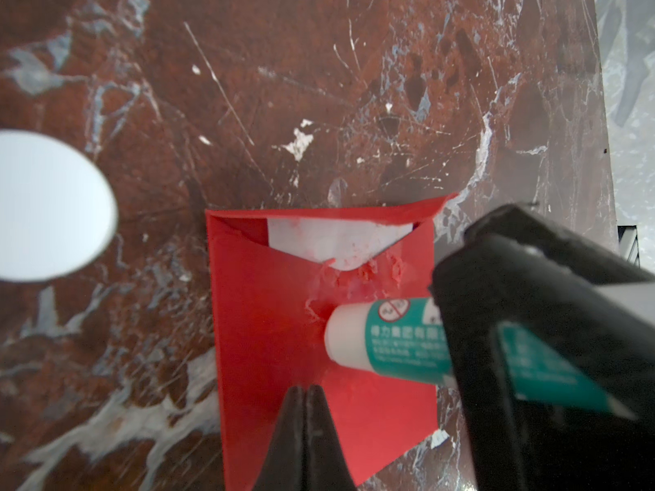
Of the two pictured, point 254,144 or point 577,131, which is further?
point 577,131

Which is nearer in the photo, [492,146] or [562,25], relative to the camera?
[492,146]

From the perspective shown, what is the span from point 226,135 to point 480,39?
17.3cm

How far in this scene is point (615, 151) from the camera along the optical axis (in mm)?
420

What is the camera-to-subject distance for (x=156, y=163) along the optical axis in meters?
0.071

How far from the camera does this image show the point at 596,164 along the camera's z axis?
0.324 meters

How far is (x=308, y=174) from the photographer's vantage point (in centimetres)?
10.1

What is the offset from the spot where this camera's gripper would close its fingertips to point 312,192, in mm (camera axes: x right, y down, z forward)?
(2, -68, 7)

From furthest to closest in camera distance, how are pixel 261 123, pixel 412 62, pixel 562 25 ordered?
pixel 562 25 → pixel 412 62 → pixel 261 123

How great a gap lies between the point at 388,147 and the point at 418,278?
6.0 centimetres

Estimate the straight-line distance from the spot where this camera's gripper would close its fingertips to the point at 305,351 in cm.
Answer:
1.5

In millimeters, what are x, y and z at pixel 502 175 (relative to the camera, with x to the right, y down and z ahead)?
(116, -44, 194)

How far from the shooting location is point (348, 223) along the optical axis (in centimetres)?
11.0

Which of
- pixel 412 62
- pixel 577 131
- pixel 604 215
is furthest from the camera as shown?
pixel 604 215

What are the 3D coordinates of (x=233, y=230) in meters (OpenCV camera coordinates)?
(-0.029, -0.004, 0.084)

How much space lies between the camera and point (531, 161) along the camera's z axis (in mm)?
222

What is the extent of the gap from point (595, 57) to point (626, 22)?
0.111 metres

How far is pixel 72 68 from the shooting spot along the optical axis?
0.060 meters

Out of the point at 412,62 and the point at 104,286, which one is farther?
the point at 412,62

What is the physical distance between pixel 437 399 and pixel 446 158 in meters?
0.122

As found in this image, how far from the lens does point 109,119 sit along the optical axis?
0.065m

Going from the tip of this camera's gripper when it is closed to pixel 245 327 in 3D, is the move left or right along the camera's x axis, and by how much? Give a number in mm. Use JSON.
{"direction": "left", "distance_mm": 18}

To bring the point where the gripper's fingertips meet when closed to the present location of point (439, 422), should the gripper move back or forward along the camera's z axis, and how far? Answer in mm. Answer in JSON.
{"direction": "forward", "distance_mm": 61}

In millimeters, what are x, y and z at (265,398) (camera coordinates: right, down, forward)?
(-21, 48, 91)

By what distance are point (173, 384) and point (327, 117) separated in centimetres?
9.9

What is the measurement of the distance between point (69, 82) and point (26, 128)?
0.045 feet

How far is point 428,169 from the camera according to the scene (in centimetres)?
14.5
